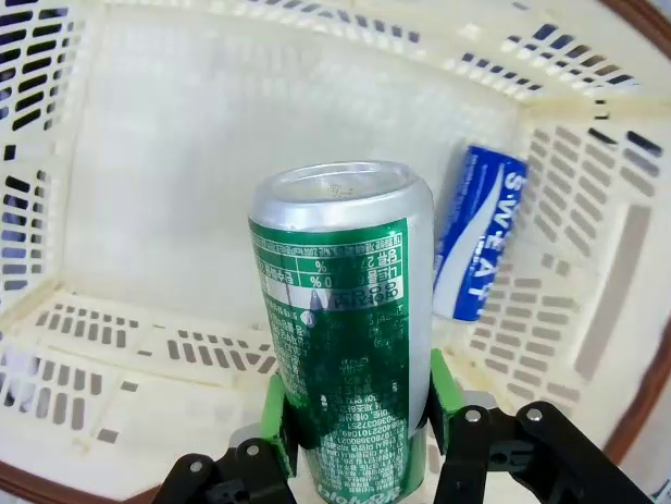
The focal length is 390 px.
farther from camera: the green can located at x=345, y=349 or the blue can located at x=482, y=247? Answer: That's the blue can.
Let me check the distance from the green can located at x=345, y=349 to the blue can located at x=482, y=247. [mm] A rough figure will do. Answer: It comes to 207 mm.
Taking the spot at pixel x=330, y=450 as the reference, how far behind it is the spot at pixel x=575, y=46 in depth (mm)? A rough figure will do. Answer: 39 mm farther.
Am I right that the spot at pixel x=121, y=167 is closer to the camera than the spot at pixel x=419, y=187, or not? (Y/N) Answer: N
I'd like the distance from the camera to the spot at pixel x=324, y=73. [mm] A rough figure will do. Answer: Looks like 274 mm.
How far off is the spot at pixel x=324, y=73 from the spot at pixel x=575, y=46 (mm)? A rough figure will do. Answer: ~180 mm
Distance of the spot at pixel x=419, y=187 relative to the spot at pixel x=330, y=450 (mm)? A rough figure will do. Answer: About 79 mm apart.
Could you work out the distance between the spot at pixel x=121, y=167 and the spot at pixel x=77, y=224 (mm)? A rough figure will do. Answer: Around 62 mm, point to point.
